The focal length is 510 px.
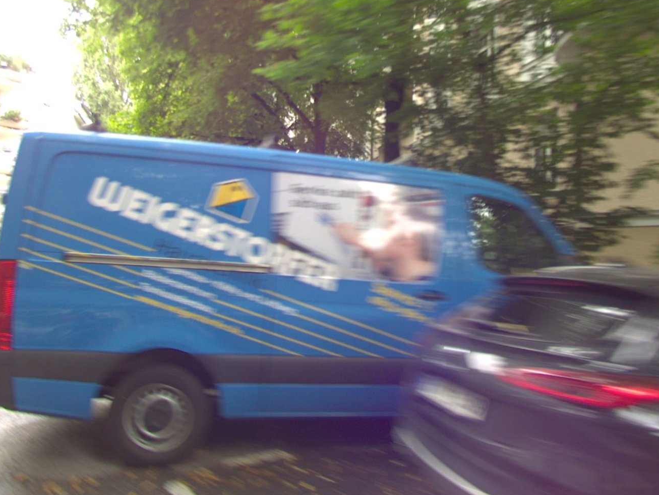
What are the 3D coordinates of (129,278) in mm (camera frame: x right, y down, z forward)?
(-1347, 200, 3352)

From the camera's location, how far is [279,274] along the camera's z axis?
3670 millimetres

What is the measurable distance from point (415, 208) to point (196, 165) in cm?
172

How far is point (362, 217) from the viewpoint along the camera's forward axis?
12.8ft

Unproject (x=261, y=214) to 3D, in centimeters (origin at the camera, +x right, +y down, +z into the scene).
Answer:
(-50, -23, 368)

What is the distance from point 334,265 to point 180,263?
112 centimetres

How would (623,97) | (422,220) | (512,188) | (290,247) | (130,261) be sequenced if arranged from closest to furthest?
(130,261)
(290,247)
(422,220)
(512,188)
(623,97)

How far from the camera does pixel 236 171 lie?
3.69 metres

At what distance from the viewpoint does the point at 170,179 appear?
3544 millimetres

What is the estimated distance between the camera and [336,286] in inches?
148

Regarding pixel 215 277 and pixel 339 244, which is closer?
pixel 215 277

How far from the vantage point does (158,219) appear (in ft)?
11.5

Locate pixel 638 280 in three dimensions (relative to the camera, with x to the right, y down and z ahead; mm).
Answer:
(1283, 131, 2174)

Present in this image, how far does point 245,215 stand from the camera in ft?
12.0

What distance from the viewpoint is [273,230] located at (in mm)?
3664

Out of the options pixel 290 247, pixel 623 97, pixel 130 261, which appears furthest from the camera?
pixel 623 97

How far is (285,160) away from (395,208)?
93 centimetres

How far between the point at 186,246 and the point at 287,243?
717 millimetres

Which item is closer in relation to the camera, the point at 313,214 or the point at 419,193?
the point at 313,214

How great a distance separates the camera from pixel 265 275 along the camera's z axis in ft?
11.9

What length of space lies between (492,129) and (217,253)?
556 centimetres

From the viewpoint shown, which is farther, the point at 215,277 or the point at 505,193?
the point at 505,193

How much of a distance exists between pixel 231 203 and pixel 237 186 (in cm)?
13
